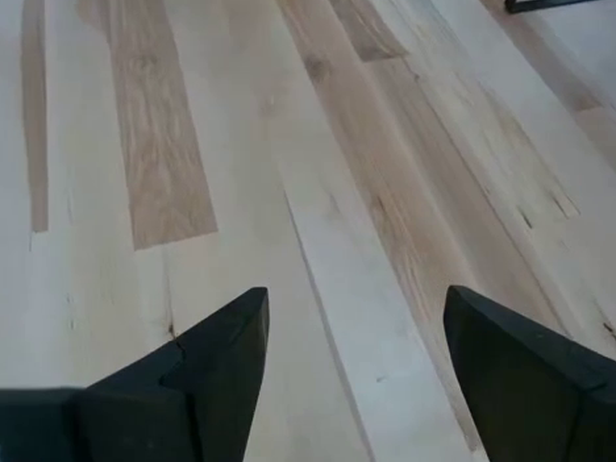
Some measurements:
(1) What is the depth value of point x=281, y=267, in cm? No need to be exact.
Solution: 23 centimeters
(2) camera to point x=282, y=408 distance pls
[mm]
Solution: 199 millimeters
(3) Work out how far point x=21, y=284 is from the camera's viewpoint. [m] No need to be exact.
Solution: 0.22 meters
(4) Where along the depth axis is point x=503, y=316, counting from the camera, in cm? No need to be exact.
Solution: 8 centimeters
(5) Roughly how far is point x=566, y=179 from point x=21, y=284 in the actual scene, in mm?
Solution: 328 millimeters
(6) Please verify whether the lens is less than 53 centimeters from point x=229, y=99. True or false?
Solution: True
